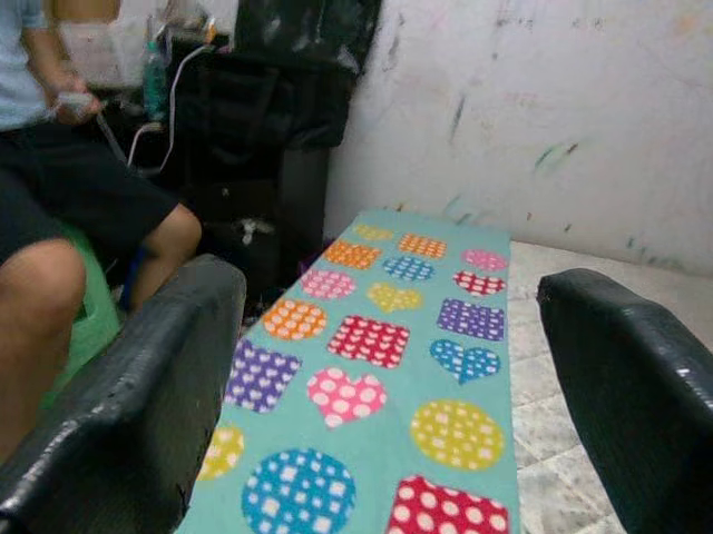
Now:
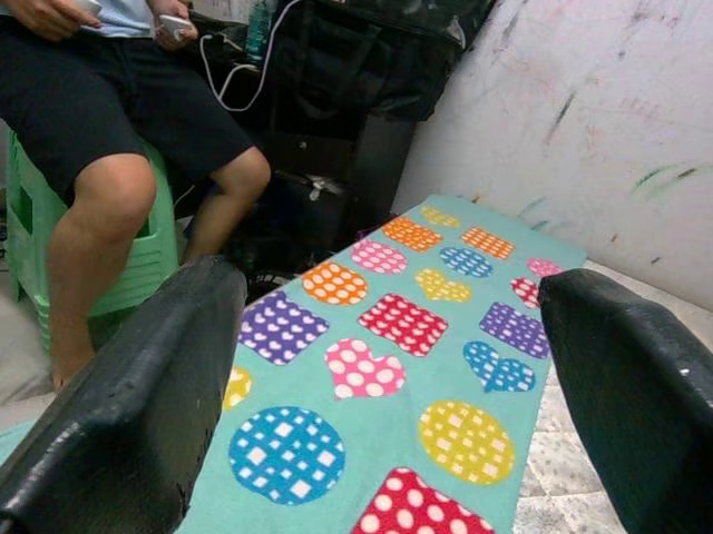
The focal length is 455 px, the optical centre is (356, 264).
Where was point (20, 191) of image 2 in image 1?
out of view
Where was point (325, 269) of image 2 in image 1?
[282, 308]
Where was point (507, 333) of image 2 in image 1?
[463, 325]
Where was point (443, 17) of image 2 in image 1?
[331, 48]
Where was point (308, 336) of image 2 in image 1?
[284, 377]
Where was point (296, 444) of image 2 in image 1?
[305, 483]
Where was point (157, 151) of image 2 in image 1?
[79, 231]
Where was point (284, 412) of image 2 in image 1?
[284, 456]
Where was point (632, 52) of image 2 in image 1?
[503, 53]
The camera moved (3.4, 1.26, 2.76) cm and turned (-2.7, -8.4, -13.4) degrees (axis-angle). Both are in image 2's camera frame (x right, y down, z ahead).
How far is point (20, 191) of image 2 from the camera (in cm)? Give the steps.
In image 1: out of view, so can't triangulate
Depth ≈ 101.5 cm
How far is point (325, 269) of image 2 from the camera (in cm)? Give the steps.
In image 1: (282, 308)
Lens distortion: small
With the camera's turn undone = (282, 308) rotated by (2.7, 8.4, 13.4) degrees = (343, 276)
Disparity in x = 343 − 325 = 18 px
Pixels from centre = 343 − 356 = -13 px
Depth = (focal length × move right − pixels from centre × move ahead) / disparity = (455 × 3.4 − (-13) × 2.76) / 18 = (1547 − (-35.88)) / 18 = 1582.88 / 18 = 87.9 cm
